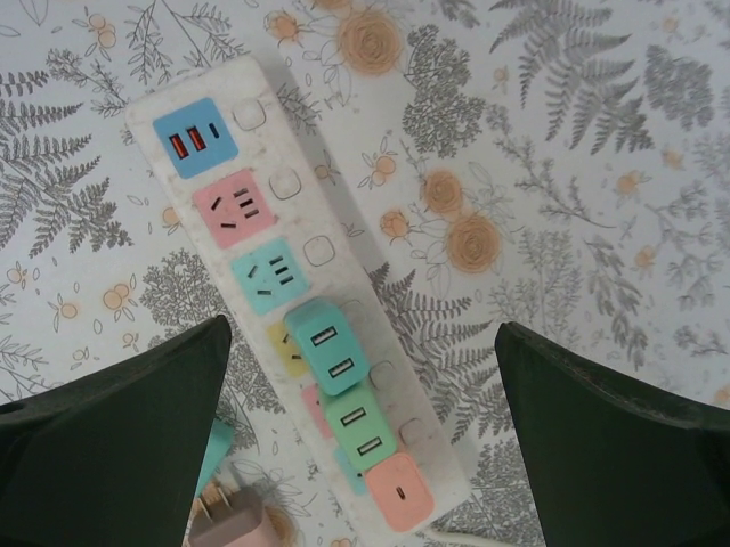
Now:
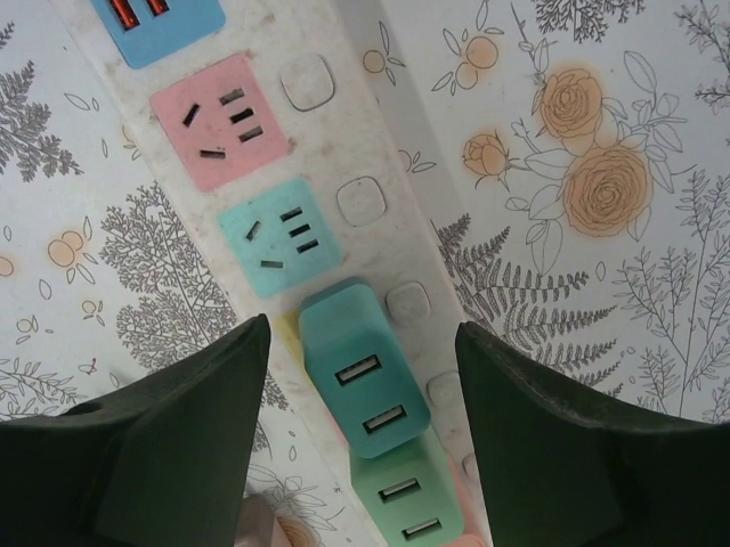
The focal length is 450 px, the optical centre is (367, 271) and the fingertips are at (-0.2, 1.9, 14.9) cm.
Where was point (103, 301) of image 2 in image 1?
[139, 333]
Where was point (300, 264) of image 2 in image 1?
[282, 292]
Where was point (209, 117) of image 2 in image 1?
[227, 204]
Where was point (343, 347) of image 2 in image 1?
[315, 323]
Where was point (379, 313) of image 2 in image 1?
[335, 308]
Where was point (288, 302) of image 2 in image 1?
[275, 317]
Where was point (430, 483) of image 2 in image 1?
[372, 410]
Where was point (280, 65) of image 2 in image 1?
[269, 175]
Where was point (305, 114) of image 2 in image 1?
[283, 201]
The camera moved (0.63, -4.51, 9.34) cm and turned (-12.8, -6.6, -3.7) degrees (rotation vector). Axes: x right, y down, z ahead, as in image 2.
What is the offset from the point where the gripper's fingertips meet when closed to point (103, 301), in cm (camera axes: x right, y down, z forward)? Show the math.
In image 1: (139, 333)
Lens distortion: small
With the camera's turn undone = (139, 333) rotated by (12.8, 6.6, 3.7) degrees = (201, 219)
Shift in x = 201 - 103 = 98 px
Pixels from centre = 201 - 367 = -166 px
Depth = (focal length × move right - pixels from centre × move ahead) / shift = (450 × 0.63 - (-166) × 9.34) / 98 = (283.5 - (-1550.44)) / 98 = 1833.94 / 98 = 18.7 cm
Right of the camera = (x - centre x) × depth / focal length = (103 - 367) × 18.7 / 450 = -11.0 cm
Down from the camera = (y - centre y) × depth / focal length = (301 - 271) × 18.7 / 450 = 1.2 cm
Offset = (right, down, depth) - fingertips = (-11.0, 1.2, 18.7) - (-0.2, 1.9, 14.9) = (-10.8, -0.7, 3.8) cm
If I closed now, would that point be between the fingertips? no
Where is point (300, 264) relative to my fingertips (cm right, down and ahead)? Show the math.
In image 1: (282, 292)
Lens distortion: small
With the camera's turn undone = (282, 292) rotated by (12.8, 6.6, 3.7) degrees = (336, 187)
Shift in y = 187 - 264 = -77 px
Pixels from centre = 187 - 271 = -84 px
Depth = (focal length × move down - pixels from centre × move ahead) / shift = (450 × (-4.51) - (-84) × 9.34) / (-77) = (-2029.5 - (-784.56)) / (-77) = -1244.94 / (-77) = 16.2 cm
Right of the camera = (x - centre x) × depth / focal length = (300 - 367) × 16.2 / 450 = -2.4 cm
Down from the camera = (y - centre y) × depth / focal length = (264 - 271) × 16.2 / 450 = -0.3 cm
Offset = (right, down, depth) - fingertips = (-2.4, -0.3, 16.2) - (-0.2, 1.9, 14.9) = (-2.2, -2.2, 1.3) cm
If I closed now, would that point be between the fingertips? no
